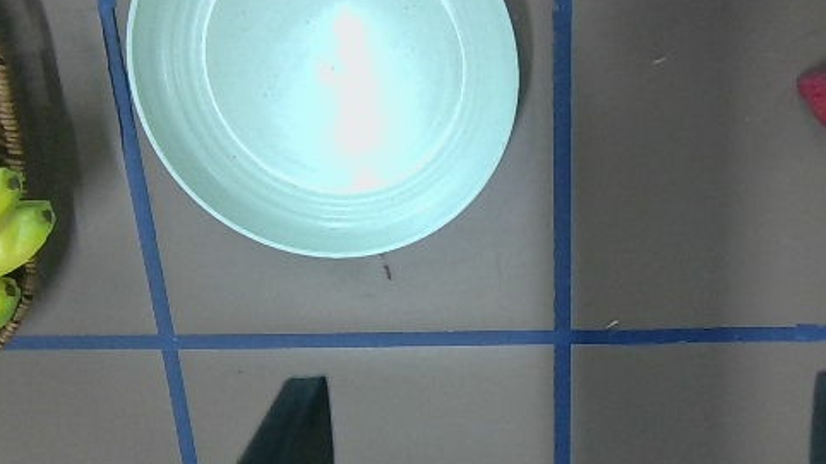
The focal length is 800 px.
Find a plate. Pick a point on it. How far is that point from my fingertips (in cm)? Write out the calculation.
Where the fingertips would meet: pixel (570, 389), depth: about 15.9 cm
Plate: pixel (321, 55), depth: about 41.7 cm
Forward = object depth - fingertip depth = 41.7 - 15.9 = 25.8 cm
Right of the fingertips: about -11.1 cm
Down from the fingertips: about -11.1 cm
Straight-line distance = sqrt(forward^2 + right^2 + down^2) = sqrt(25.8^2 + (-11.1)^2 + (-11.1)^2) = 30.2 cm
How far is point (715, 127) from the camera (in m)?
0.432
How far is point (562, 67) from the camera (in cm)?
42.2
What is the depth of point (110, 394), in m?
0.498
